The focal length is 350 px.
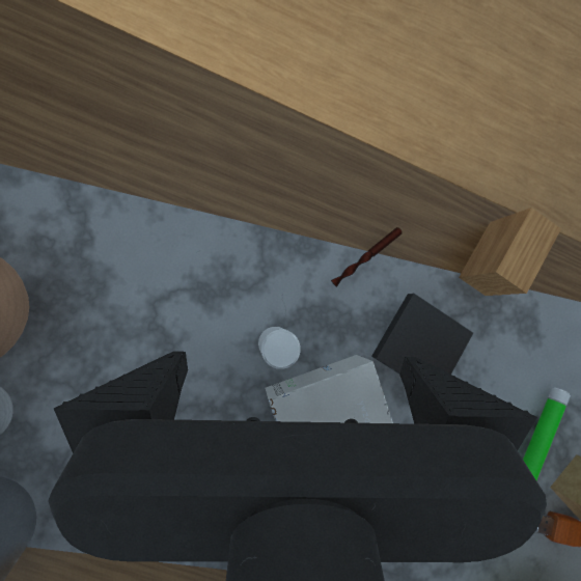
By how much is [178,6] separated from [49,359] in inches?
47.86

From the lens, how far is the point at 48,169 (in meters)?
0.227

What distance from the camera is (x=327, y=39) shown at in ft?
3.579

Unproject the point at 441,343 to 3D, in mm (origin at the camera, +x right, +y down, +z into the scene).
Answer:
(106, 38, 245)

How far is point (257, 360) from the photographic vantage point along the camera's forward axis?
0.776ft

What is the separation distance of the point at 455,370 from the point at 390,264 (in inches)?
3.63

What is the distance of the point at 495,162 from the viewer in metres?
1.147

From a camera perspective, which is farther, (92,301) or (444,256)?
(444,256)

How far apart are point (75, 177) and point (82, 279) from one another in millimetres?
67

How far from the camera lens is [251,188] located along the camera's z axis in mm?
244

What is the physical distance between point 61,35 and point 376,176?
0.768 feet

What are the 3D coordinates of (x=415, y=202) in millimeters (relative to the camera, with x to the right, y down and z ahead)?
(94, -66, 261)

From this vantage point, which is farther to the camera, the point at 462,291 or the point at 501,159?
the point at 501,159

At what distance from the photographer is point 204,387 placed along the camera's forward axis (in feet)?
0.758

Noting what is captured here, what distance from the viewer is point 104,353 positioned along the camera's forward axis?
22.4 centimetres

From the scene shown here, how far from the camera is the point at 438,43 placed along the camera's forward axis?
1143 mm

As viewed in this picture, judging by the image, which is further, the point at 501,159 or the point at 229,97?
the point at 501,159
